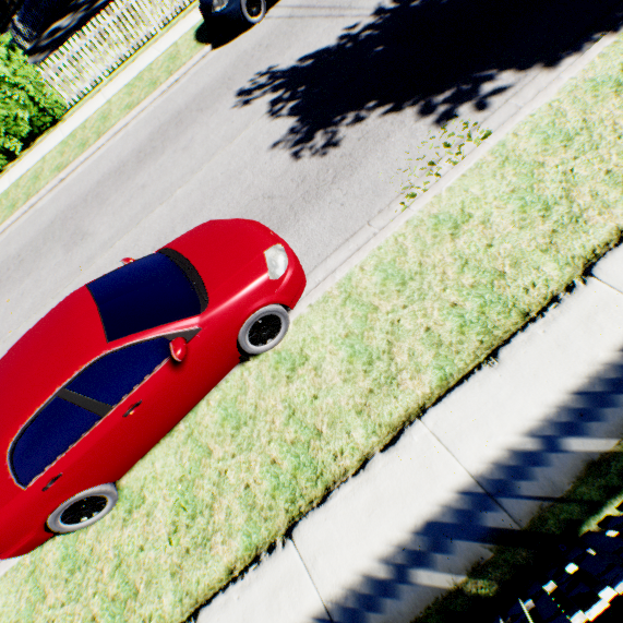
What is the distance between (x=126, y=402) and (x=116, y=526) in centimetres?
184

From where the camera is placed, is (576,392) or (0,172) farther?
(0,172)

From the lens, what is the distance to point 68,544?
441cm

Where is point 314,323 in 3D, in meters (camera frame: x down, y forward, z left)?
(0.16, 4.49, -0.04)

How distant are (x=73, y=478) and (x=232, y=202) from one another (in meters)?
4.78

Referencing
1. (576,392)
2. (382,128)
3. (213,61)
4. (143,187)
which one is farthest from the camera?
(213,61)

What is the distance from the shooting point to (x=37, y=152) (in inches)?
446

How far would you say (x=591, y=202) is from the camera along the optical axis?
3.83 meters

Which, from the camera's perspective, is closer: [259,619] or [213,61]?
[259,619]

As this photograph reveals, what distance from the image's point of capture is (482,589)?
2772 millimetres

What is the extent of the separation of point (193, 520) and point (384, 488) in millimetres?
2224

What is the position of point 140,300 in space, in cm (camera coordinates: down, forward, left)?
(-12, 393, 193)

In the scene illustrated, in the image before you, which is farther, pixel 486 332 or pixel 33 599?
pixel 33 599

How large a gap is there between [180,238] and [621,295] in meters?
5.07

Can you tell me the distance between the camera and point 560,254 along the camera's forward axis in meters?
3.71

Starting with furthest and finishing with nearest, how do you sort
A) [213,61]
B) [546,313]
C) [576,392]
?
[213,61], [546,313], [576,392]

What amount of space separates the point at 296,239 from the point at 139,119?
24.6 ft

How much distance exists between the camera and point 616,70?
4.46m

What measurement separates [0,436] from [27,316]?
198 inches

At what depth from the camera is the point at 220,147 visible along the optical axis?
7.42 meters

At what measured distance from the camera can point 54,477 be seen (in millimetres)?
3646

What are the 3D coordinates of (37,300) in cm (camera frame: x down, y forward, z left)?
(-23, 749, 588)

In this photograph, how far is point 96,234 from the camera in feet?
25.6
